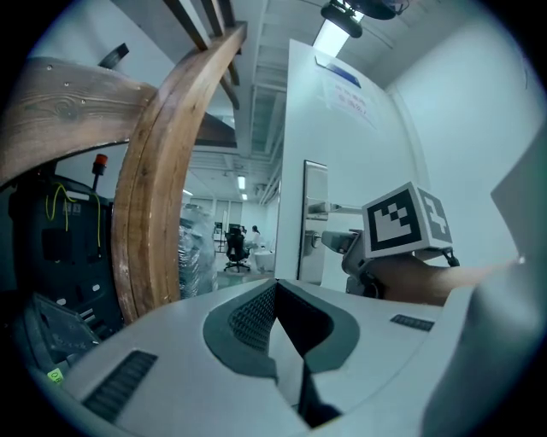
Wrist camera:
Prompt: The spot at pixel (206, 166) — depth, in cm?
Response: ~298.2 cm

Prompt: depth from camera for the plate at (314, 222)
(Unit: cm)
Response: ~29.8 cm

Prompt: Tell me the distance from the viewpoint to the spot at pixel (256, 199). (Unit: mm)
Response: ~3487 mm

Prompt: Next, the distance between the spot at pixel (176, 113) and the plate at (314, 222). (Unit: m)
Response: ~0.472 m

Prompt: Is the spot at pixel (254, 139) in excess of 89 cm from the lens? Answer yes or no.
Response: yes

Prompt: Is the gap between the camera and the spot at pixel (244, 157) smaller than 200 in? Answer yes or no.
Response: yes

